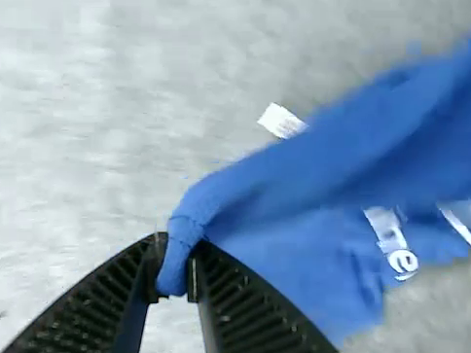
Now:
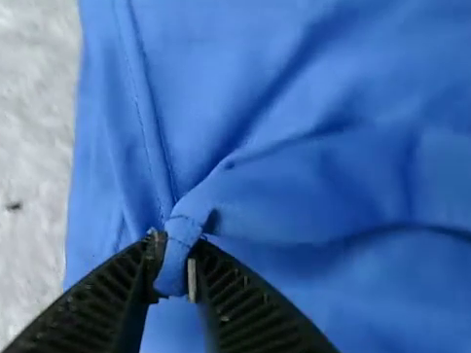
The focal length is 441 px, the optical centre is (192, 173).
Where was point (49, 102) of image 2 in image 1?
[27, 246]
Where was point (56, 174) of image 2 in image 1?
[47, 288]
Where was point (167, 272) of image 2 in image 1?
moved
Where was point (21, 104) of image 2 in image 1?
[12, 253]
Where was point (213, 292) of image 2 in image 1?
on the gripper
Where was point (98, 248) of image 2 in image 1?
hidden
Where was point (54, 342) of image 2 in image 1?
on the gripper
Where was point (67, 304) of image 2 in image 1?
on the gripper
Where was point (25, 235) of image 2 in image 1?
hidden
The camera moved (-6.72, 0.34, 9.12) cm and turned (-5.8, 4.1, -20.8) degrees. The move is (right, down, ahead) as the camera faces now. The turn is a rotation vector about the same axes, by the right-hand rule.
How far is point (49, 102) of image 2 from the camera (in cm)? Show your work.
Match in image 1: (27, 246)
Lens distortion: small
Without the rotation = (27, 246) rotated by (5.8, -4.1, 20.8) degrees = (-16, 133)
Parallax in x = -16 - 49 = -65 px
Pixels from centre = -16 - 192 = -208 px
Depth = (focal length * move right - pixels from centre * move ahead) / parallax = (441 * (-6.72) - (-208) * 9.12) / (-65) = (-2963.52 - (-1896.96)) / (-65) = -1066.56 / (-65) = 16.4 cm
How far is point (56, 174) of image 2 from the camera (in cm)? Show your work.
Match in image 1: (47, 288)
Lens distortion: small
Without the rotation = (47, 288) rotated by (5.8, -4.1, 20.8) degrees = (-10, 180)
Parallax in x = -10 - 56 = -66 px
Pixels from centre = -10 - 192 = -202 px
Depth = (focal length * move right - pixels from centre * move ahead) / parallax = (441 * (-6.72) - (-202) * 9.12) / (-66) = (-2963.52 - (-1842.24)) / (-66) = -1121.28 / (-66) = 17.0 cm
